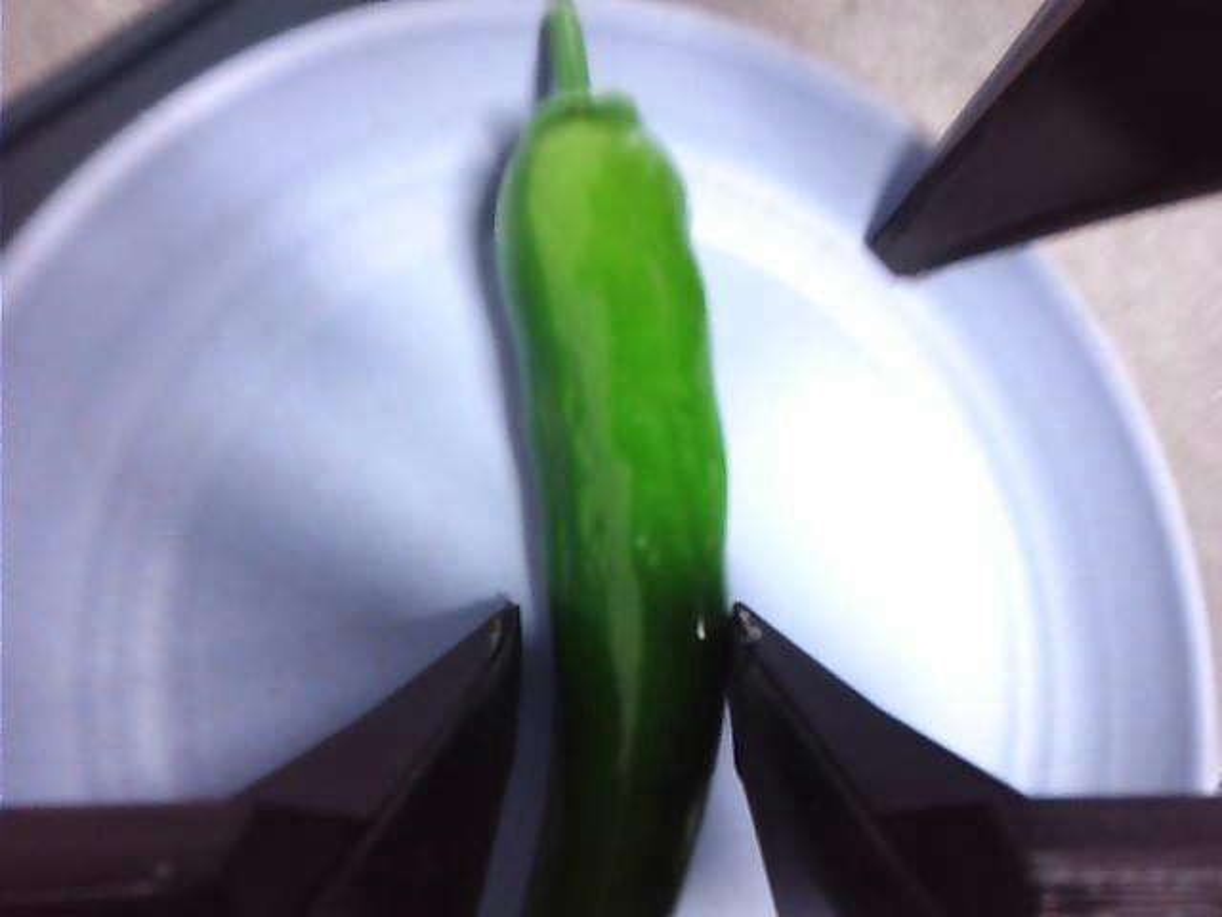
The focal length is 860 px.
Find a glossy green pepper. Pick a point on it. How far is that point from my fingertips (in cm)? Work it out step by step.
Where the fingertips would meet: at (624, 634), depth ≈ 13.3 cm
Glossy green pepper: at (600, 277), depth ≈ 13.0 cm
Ahead = object depth - fingertip depth = 13.0 - 13.3 = -0.3 cm
Right of the fingertips ≈ -0.4 cm
Down from the fingertips ≈ -5.4 cm
Straight-line distance = √(ahead² + right² + down²) = √((-0.3)² + (-0.4)² + (-5.4)²) = 5.4 cm
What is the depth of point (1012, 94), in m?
0.143
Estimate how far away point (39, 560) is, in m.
0.119
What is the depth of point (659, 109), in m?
0.169
